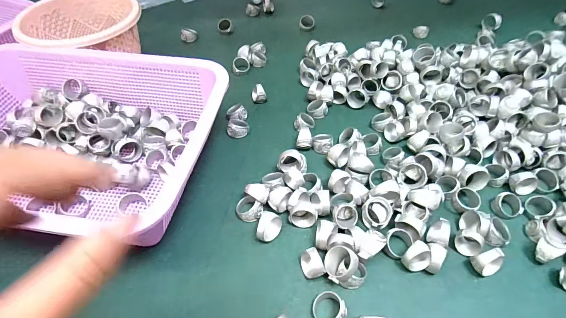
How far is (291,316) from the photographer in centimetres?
26.8

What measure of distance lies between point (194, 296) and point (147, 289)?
0.04 metres

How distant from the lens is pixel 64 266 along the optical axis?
0.11 meters

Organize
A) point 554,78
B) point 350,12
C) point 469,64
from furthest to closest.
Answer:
point 350,12 → point 469,64 → point 554,78

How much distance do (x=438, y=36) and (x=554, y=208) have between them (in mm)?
355

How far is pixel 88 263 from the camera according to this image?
0.373 ft

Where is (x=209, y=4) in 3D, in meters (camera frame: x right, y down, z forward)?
(-0.139, -0.292, 0.627)

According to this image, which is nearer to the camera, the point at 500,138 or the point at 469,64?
the point at 500,138

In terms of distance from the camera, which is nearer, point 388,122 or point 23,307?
point 23,307

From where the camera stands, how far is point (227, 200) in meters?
0.35

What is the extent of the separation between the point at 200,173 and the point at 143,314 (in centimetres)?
14.7

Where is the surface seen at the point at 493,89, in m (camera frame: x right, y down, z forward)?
(0.256, -0.084, 0.396)

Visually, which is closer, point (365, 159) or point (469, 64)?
point (365, 159)

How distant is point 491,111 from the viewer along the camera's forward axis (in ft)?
1.23

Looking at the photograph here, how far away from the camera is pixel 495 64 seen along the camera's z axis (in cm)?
40.9

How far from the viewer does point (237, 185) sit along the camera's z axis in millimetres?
360

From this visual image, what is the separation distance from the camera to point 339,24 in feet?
1.90

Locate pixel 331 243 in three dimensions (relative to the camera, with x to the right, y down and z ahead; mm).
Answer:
(44, 76, 296)

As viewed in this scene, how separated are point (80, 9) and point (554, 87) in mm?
631

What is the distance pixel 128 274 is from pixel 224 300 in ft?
0.28

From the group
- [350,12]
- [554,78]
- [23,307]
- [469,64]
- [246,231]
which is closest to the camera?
[23,307]

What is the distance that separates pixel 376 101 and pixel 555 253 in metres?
0.25

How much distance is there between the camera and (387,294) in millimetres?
281
